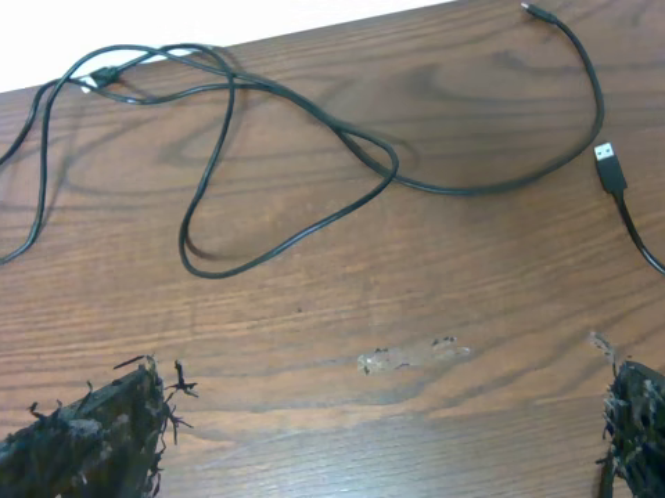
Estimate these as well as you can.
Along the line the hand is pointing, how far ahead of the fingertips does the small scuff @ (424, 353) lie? 0.194 m
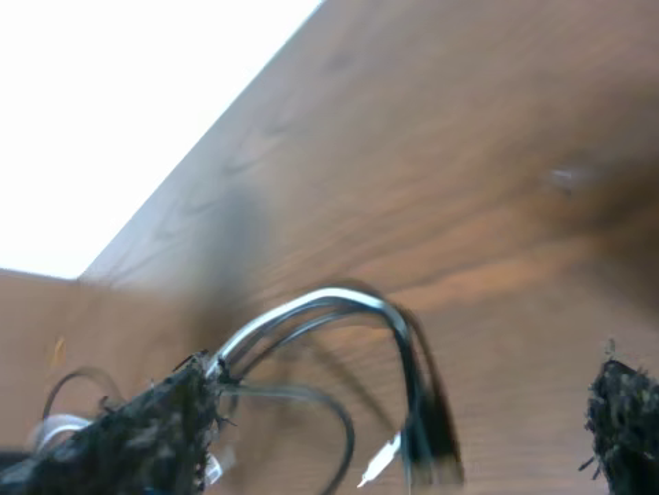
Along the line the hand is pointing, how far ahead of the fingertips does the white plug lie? 0.096 m
